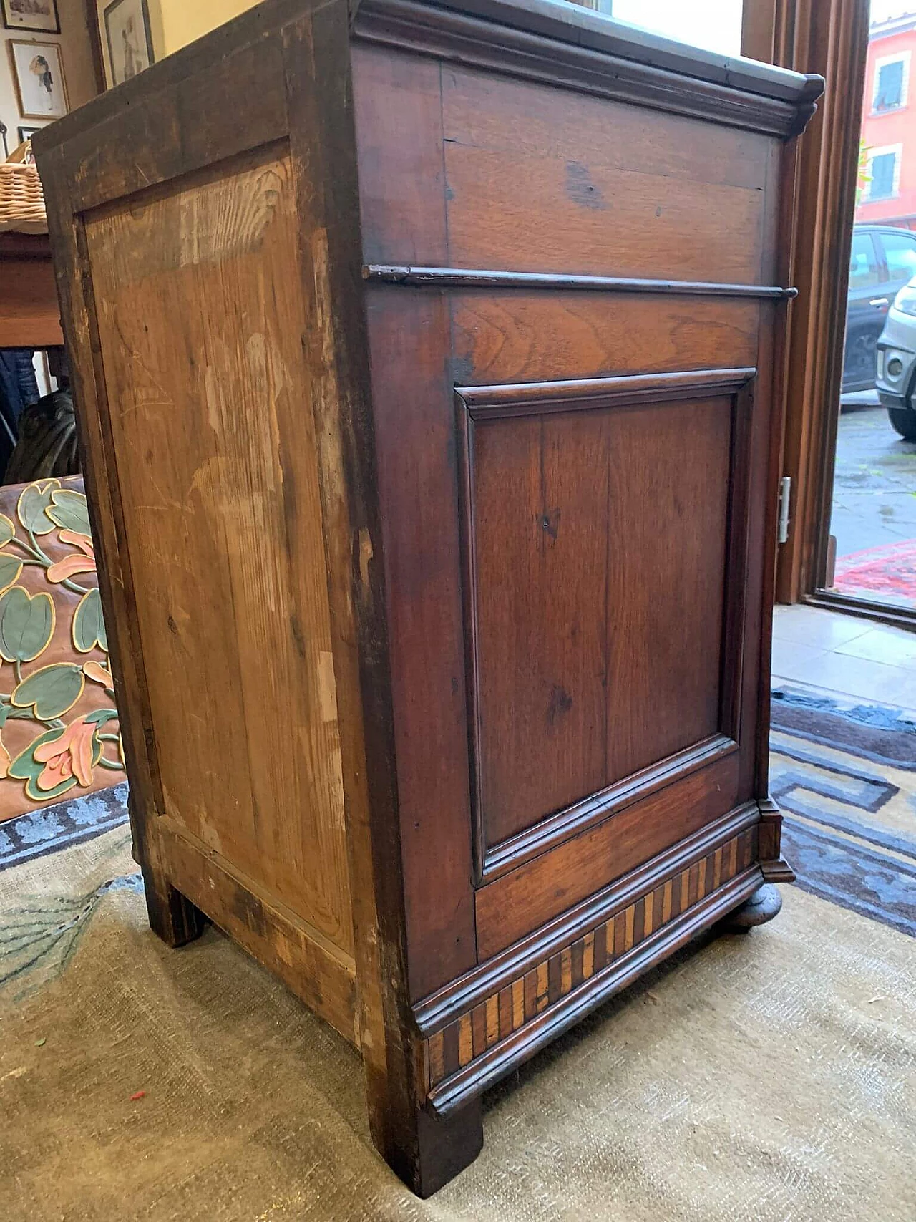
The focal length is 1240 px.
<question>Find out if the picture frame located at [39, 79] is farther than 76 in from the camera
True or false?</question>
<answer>true</answer>
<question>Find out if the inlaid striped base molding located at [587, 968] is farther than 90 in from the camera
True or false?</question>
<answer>false</answer>
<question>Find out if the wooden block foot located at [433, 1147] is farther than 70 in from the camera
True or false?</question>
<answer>false</answer>
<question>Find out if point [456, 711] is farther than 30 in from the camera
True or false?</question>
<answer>true</answer>
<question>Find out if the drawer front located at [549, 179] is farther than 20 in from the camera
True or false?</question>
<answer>true</answer>
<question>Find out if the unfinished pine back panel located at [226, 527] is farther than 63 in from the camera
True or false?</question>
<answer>false</answer>
